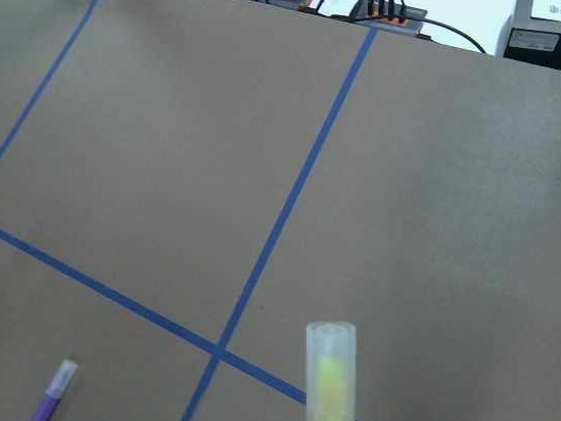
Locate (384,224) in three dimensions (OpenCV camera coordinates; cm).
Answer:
(10.5, 1.4, 47.2)

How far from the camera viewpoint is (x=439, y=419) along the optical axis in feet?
1.336

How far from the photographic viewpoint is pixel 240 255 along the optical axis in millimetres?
500

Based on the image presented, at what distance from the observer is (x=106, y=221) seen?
55.5 cm

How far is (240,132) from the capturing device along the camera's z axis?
1.798 ft

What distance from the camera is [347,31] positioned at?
0.555 m

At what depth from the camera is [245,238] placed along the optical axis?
1.655 feet

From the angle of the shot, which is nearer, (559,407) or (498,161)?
(559,407)

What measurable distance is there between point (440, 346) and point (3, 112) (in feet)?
2.060

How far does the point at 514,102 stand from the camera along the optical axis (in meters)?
0.477

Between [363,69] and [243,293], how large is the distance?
0.283m

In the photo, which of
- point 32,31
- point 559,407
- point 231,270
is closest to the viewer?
point 559,407

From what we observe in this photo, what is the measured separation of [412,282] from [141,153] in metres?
0.348

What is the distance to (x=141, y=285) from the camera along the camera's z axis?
1.698ft

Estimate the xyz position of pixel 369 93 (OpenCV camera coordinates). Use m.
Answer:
(0.099, -0.131, 0.522)

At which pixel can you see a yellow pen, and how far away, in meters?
[328, 383], 0.155 meters

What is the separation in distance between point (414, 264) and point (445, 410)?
0.129m

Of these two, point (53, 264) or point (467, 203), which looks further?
point (53, 264)
